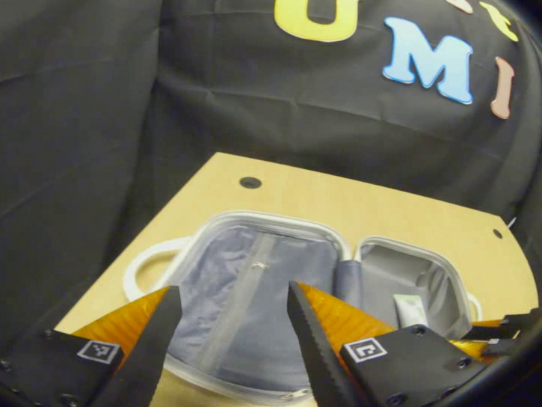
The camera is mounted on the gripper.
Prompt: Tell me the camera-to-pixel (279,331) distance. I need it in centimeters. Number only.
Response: 26.7

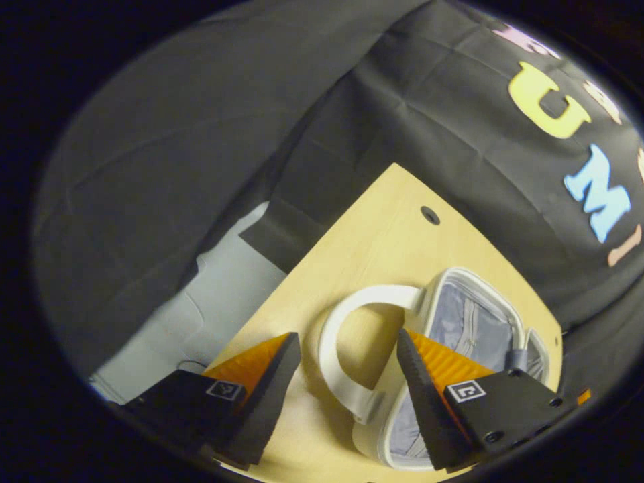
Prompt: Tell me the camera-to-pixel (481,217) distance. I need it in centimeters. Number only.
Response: 69.7

